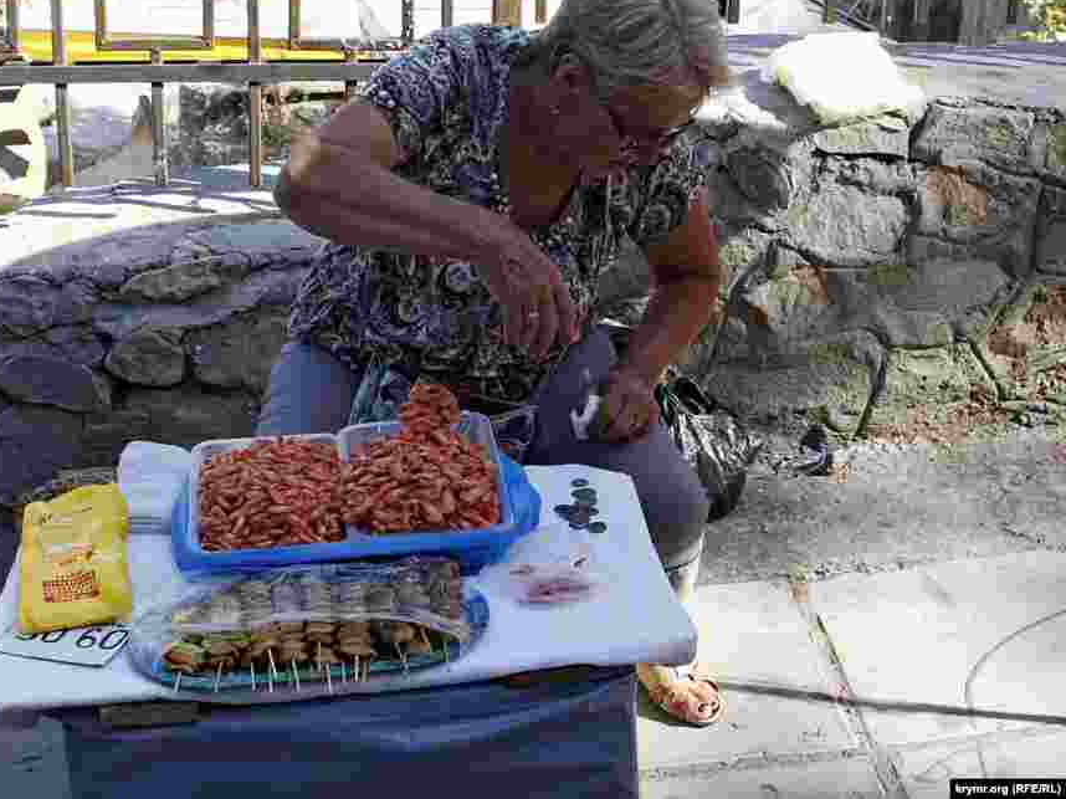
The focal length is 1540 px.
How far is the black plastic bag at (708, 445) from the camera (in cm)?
339.5
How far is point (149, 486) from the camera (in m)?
2.438
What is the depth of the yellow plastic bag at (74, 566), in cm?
213.9
